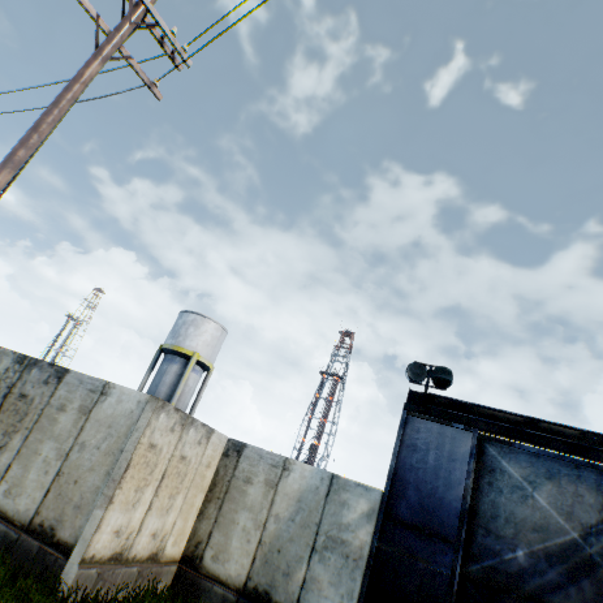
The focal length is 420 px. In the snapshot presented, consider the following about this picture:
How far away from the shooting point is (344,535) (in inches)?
357

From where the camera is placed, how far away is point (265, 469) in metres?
10.2

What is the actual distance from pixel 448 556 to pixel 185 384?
24.6 m

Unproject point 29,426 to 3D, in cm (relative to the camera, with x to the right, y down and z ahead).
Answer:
(-575, 266, 869)

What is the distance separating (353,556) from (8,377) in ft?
28.7

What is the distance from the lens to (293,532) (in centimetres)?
937

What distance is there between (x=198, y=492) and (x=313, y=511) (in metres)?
2.80

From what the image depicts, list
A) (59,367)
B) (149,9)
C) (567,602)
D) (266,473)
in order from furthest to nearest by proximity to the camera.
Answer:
1. (266,473)
2. (59,367)
3. (567,602)
4. (149,9)

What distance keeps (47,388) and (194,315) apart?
22544 mm

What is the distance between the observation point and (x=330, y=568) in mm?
8837

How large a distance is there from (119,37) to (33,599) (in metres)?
8.95

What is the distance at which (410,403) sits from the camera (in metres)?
10.5

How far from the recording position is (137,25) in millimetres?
7001

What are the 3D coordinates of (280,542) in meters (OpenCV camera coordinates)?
(-0.47, 5.42, 9.33)

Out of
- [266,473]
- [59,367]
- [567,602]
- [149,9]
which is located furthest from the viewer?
[266,473]

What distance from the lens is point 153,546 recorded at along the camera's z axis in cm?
872

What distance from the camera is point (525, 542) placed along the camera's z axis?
8.26 metres

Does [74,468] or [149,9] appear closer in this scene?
[149,9]

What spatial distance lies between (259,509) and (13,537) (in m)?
4.88

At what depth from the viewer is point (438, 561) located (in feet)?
27.6

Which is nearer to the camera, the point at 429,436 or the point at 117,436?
the point at 117,436

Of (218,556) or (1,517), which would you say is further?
(218,556)

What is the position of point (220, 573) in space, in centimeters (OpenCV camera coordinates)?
(-182, 613, 933)
